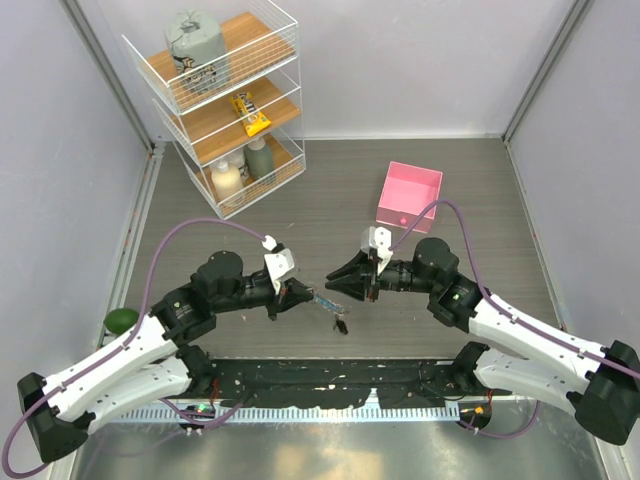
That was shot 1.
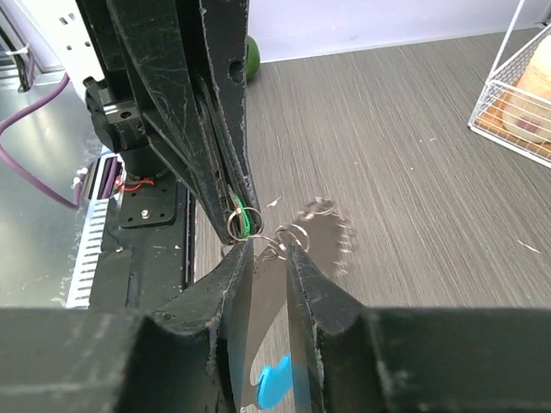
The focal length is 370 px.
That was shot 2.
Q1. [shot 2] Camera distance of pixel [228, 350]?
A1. 8.5 cm

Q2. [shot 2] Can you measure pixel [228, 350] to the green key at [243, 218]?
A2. 9.6 cm

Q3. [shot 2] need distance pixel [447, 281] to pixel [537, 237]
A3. 12.3 cm

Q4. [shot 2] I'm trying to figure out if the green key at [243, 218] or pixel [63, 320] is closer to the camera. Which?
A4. Pixel [63, 320]

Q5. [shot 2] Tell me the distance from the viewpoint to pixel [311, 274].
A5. 10.6 cm

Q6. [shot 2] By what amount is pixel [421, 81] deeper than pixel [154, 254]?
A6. 16.4 cm

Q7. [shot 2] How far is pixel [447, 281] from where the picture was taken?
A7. 38.3 cm

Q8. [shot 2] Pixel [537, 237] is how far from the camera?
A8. 40.6 cm

